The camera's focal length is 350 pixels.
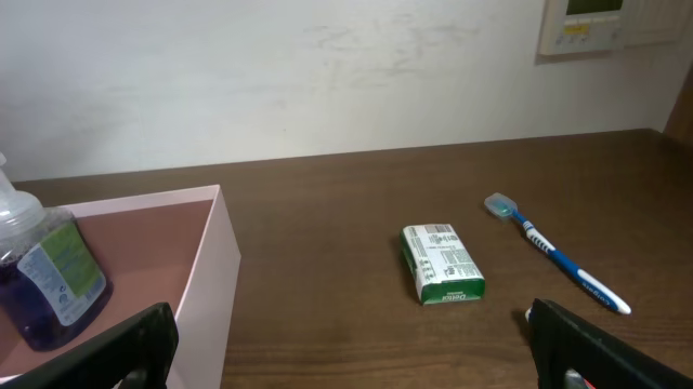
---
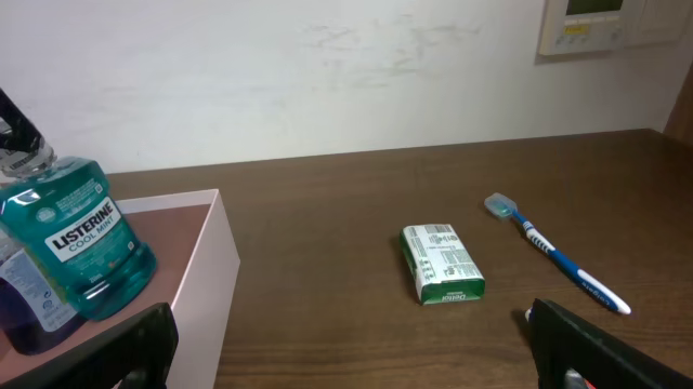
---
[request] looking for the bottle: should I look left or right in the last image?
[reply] left
